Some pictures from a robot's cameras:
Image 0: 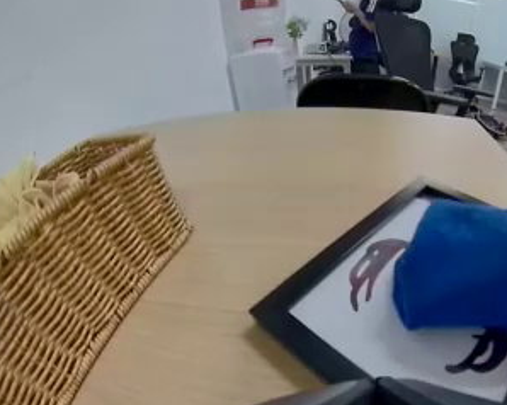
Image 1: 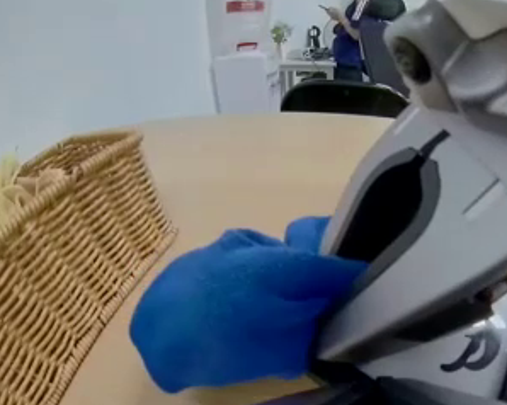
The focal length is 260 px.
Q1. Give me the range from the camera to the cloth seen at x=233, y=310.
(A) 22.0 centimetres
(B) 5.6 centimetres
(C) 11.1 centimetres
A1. (C)

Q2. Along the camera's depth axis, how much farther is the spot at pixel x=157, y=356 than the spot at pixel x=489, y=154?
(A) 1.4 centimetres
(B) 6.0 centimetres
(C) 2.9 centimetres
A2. (B)

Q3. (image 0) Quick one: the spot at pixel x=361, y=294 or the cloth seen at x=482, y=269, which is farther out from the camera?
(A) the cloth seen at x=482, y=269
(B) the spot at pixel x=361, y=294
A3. (B)

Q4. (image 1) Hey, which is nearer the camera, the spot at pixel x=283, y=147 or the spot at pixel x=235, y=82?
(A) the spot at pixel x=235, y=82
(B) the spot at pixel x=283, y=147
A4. (B)

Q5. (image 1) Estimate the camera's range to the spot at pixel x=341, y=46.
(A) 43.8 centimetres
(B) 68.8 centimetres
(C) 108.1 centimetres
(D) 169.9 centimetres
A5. (D)

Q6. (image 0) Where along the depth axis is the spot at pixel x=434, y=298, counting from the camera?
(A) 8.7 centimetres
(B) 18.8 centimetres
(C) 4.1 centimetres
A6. (A)

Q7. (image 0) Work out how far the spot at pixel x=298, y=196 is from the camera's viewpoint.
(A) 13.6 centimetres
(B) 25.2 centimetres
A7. (B)

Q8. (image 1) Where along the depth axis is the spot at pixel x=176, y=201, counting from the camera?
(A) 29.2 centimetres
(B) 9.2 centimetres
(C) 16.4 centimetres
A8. (A)

